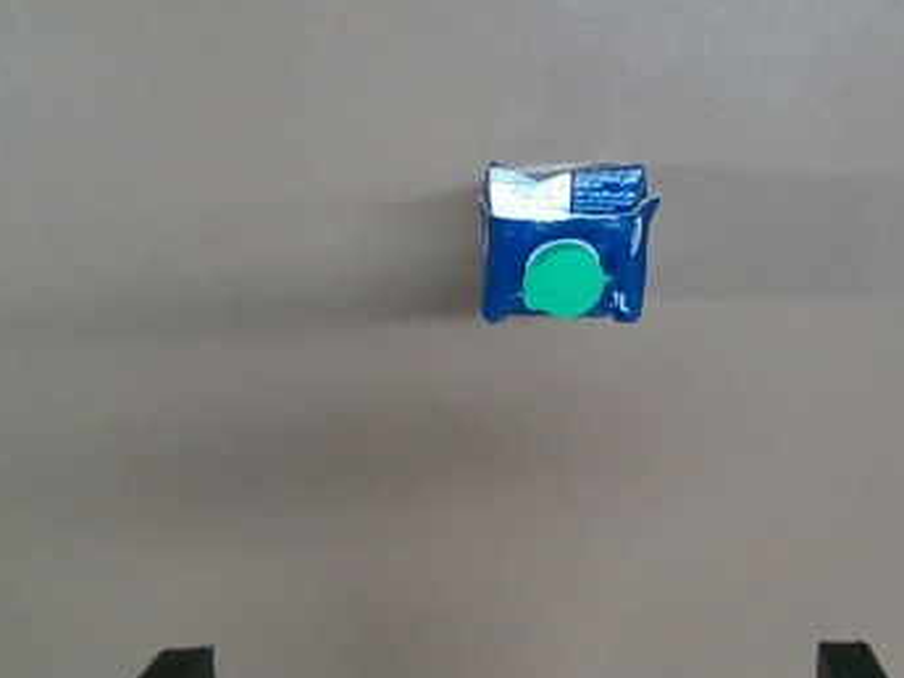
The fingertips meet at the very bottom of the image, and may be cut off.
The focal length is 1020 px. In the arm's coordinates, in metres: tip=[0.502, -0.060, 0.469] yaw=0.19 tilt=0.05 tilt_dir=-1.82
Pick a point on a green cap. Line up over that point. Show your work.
Green cap: pixel (563, 285)
Spot straight below the gripper: (574, 266)
Offset right in the picture ~ 0.000 m
Offset up in the picture ~ 0.020 m
Picture right, in the arm's axes = (cos(yaw), sin(yaw)) = (cos(0.19), sin(0.19)) = (0.982, 0.189)
Picture up, in the arm's axes = (-sin(yaw), cos(yaw)) = (-0.189, 0.982)
Move = offset right * picture right + offset up * picture up = 0.000 * (0.982, 0.189) + 0.020 * (-0.189, 0.982) = (-0.004, 0.020) m
New position = tip + move = (0.502, -0.060) + (-0.004, 0.020) = (0.498, -0.040) m
Length of the move = sqrt((-0.004)**2 + 0.020**2) = 0.02040 m
Lined up before the move (within 0.02 m)? 0.02040 >= 0.02, so no
